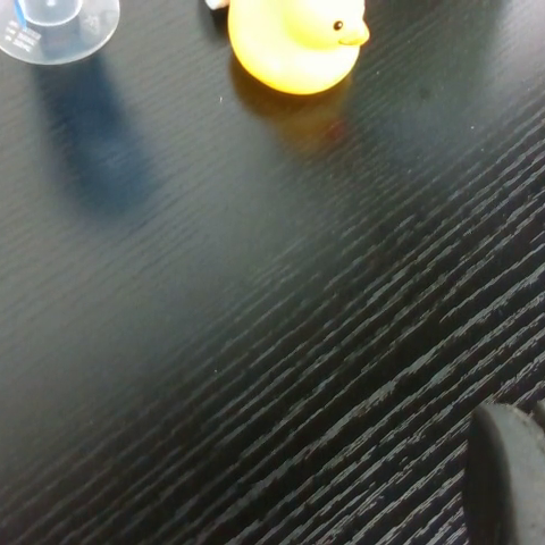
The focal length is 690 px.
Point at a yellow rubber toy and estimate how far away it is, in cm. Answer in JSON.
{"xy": [299, 45], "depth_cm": 23.5}
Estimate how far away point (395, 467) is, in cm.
19.5
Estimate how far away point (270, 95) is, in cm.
25.4
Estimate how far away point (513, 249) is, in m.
0.230
